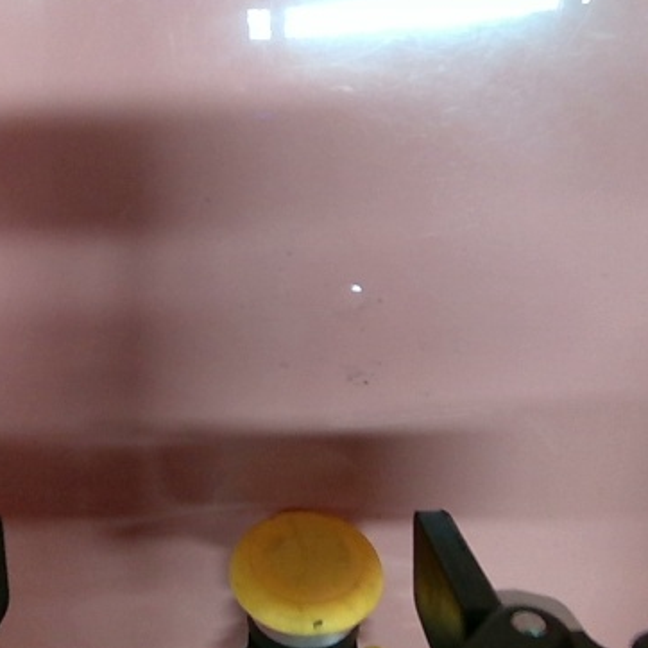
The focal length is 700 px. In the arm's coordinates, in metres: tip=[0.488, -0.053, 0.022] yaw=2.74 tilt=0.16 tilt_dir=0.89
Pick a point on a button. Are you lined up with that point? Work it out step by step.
Button: pixel (305, 582)
Spot straight below the gripper: (220, 468)
Gap right in the image ≈ 0.022 m
Gap up in the image ≈ -0.014 m
Image right, in the arm's axes = (cos(yaw), sin(yaw)) = (cos(2.74), sin(2.74)) = (-0.920, 0.391)
Image up, in the arm's axes = (-sin(yaw), cos(yaw)) = (-0.391, -0.920)
Move = gap right × image right + gap up × image up = 0.022 × (-0.920, 0.391) + (-0.014) × (-0.391, -0.920) = (-0.015, 0.021) m
Goal = tip + move = (0.488, -0.053) + (-0.015, 0.021) = (0.473, -0.032) m
Distance to move = √((-0.015)² + 0.021²) = 0.026 m
Lined up (within 0.02 m)? 0.026 ≥ 0.02, so no
